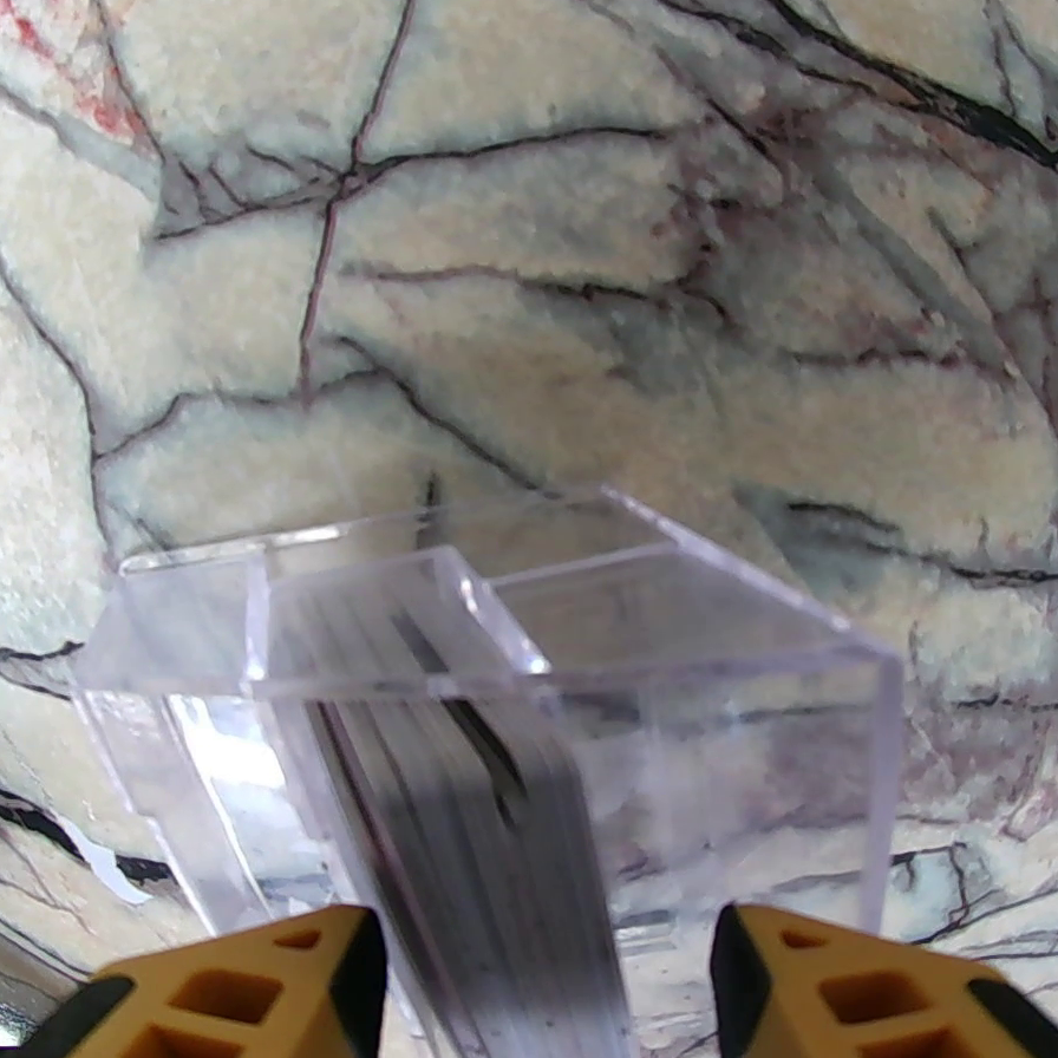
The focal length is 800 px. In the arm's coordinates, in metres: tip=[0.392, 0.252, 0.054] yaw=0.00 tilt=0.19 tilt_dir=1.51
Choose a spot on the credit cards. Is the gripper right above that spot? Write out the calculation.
Credit cards: pixel (465, 823)
Spot straight below the gripper: (566, 681)
Offset right in the image: about -0.013 m
Offset up in the image: about 0.012 m (as if seen from straight overhead; perspective puts the point's pixel below the landing spot)
Image right, in the arm's axes = (cos(yaw), sin(yaw)) = (cos(0.00), sin(0.00)) = (1.000, 0.000)
Image up, in the arm's axes = (-sin(yaw), cos(yaw)) = (0.000, 1.000)
Move = offset right * image right + offset up * image up = -0.013 * (1.000, 0.000) + 0.012 * (0.000, 1.000) = (-0.013, 0.012) m
Target = tip + move = (0.392, 0.252) + (-0.013, 0.012) = (0.379, 0.264) m
Distance to move = sqrt((-0.013)^2 + 0.012^2) = 0.018 m
Lined up (within 0.02 m)? 0.018 < 0.02, so yes
